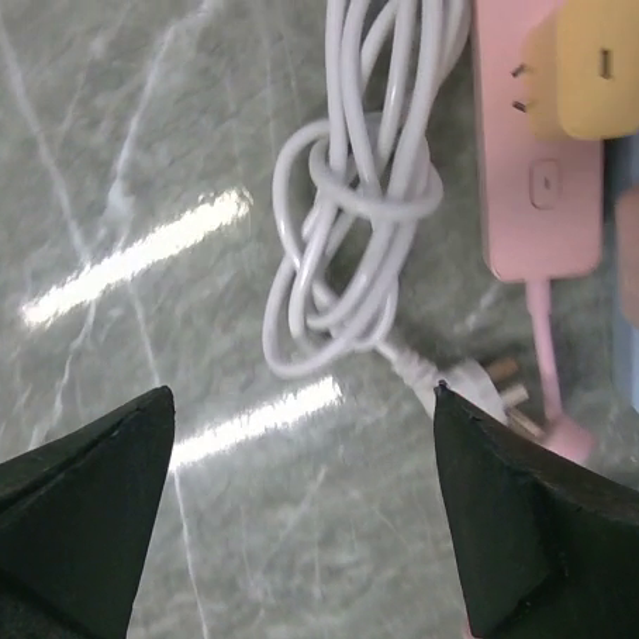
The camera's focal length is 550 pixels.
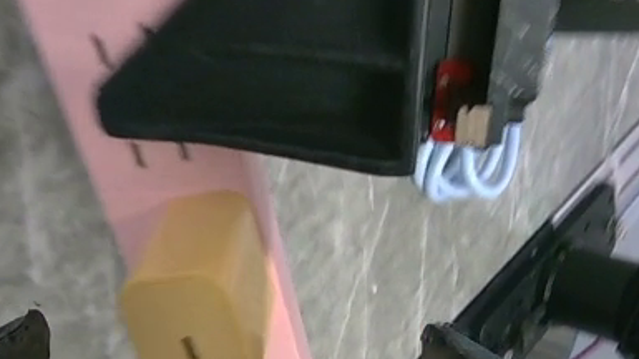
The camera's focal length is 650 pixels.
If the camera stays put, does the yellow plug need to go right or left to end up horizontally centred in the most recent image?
Right
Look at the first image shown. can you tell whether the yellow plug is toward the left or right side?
Right
